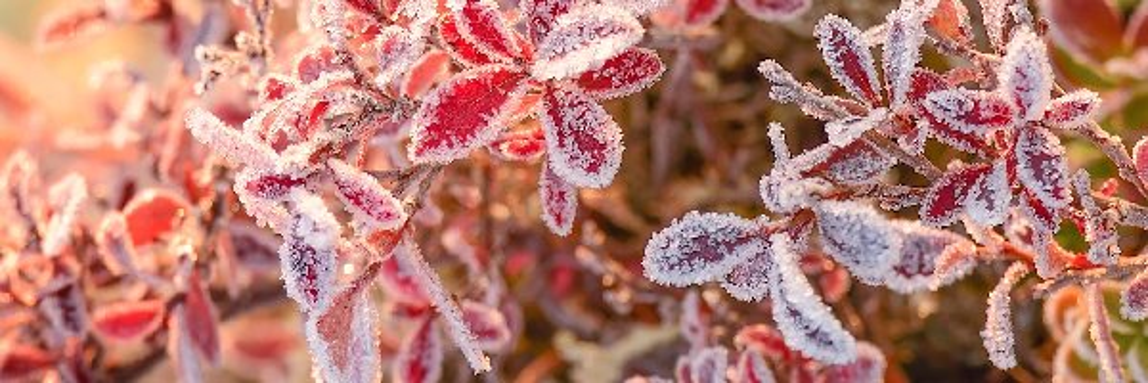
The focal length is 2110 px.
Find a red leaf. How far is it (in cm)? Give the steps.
Pixel: (463, 113)
Endpoints: (410, 156), (517, 71)
Size in pixels = √((517 − 410)² + (156 − 71)²) = 137 px
Real size ≈ 2.1 cm
Depth = focal length × real size / size in pixels = 2110 × 2.1 / 137 = 32.3 cm
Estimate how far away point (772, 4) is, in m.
0.395
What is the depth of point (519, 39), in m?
0.332
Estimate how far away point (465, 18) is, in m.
0.322
